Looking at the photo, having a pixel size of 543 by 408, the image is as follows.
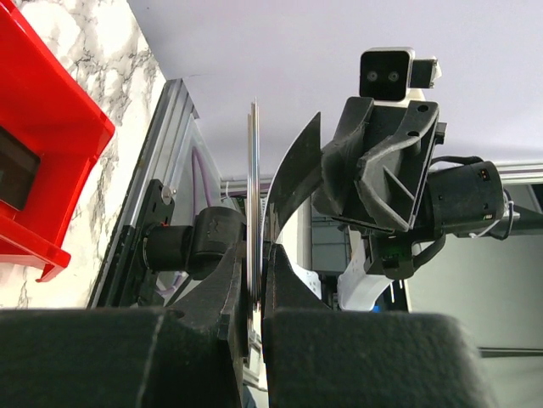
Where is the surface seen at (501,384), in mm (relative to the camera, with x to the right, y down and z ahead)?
(1588, 1234, 2304)

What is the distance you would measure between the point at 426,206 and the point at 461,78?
0.377 metres

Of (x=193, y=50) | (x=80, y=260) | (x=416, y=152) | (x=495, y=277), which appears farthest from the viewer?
(x=495, y=277)

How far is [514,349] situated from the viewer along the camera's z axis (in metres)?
2.303

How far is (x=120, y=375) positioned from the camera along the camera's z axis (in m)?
0.030

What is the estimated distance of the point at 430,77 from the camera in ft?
0.891

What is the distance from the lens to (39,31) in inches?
11.74

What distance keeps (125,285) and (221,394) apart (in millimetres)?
379

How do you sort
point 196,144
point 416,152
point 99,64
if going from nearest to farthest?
point 416,152 → point 99,64 → point 196,144

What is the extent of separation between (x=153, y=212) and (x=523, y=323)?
283.2 cm

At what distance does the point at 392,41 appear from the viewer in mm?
512

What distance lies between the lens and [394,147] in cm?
20.5

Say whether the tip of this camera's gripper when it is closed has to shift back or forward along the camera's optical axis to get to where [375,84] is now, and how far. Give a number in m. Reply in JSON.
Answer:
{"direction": "forward", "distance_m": 0.142}

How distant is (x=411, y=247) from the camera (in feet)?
1.142

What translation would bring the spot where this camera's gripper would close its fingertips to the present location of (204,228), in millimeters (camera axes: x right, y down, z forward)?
(-79, 6, 264)

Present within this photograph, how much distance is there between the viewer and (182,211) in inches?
23.18

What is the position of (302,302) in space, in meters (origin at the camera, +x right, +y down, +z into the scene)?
(0.007, 0.023, 0.082)

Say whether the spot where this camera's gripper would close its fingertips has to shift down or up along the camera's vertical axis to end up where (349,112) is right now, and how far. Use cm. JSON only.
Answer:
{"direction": "up", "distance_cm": 9.4}

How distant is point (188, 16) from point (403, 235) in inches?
16.98

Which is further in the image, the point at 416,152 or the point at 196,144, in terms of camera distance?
the point at 196,144

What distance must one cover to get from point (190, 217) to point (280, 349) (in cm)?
61.3

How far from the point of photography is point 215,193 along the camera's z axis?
76.5 centimetres

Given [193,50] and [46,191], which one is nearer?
[46,191]

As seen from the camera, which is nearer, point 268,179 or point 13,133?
point 13,133

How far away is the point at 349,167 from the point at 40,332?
0.223 meters

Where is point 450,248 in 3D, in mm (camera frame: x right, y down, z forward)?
(1439, 329, 2692)

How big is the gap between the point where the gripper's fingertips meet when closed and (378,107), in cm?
18.4
